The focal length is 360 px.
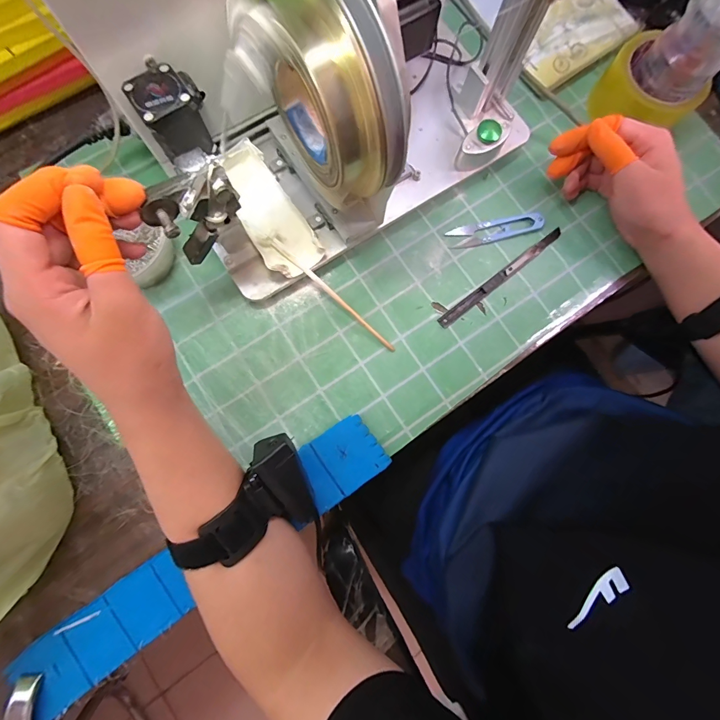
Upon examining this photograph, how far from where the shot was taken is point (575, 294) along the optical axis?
0.372 m

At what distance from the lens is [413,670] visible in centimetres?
34.1

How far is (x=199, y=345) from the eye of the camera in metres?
0.348

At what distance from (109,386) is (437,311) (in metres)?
0.280

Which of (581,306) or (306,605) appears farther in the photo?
(581,306)

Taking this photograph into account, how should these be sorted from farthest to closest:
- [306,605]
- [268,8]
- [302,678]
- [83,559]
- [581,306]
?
[581,306]
[83,559]
[306,605]
[302,678]
[268,8]

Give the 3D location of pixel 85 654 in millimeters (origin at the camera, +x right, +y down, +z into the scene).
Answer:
(-223, 240, 290)

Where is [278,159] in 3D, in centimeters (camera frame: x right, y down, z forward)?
(-8.2, -20.1, 35.7)

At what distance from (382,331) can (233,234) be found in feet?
0.530

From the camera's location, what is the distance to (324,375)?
346 mm

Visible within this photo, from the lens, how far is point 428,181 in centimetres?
36.5

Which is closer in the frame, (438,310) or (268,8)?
(268,8)

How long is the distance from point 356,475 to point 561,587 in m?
0.167

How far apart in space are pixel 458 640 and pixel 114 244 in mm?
420

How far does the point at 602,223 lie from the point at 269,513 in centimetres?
43.8

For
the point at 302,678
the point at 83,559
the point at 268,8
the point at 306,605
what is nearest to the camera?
the point at 268,8

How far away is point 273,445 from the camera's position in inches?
10.72

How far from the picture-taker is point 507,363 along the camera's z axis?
14.07 inches

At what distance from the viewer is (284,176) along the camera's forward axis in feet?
1.168

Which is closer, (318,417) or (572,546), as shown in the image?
(572,546)

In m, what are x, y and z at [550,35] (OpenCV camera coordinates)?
(0.214, -0.365, 0.399)

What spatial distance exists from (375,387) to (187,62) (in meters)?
0.328

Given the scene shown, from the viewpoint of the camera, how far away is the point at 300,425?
0.337m
